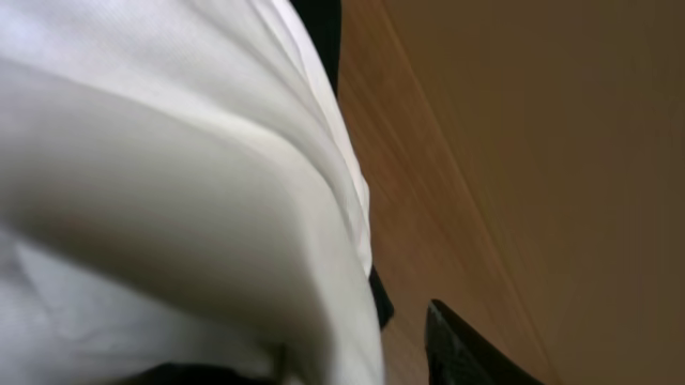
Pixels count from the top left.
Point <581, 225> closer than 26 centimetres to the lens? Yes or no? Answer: no
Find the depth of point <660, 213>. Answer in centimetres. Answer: 38.1 centimetres, roughly.
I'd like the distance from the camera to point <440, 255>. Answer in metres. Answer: Point <440, 255> sits about 0.454 metres away.
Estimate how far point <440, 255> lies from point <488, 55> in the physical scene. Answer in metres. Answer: About 0.246 metres apart.
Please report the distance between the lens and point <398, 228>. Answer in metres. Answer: I'd say 0.400 metres.
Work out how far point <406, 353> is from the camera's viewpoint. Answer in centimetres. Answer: About 39.4 centimetres from the camera.
